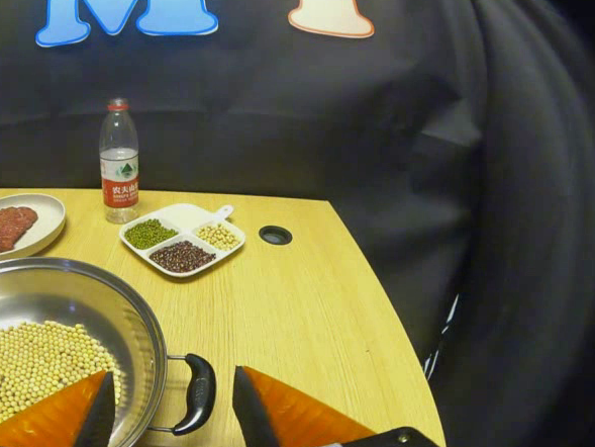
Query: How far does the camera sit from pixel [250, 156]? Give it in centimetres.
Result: 60.8
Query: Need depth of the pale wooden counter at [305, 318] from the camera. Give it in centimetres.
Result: 37.7
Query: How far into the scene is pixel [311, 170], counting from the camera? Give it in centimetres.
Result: 64.6
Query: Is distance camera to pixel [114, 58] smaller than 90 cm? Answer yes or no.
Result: Yes.
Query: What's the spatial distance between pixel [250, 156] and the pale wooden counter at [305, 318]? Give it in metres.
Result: 0.370
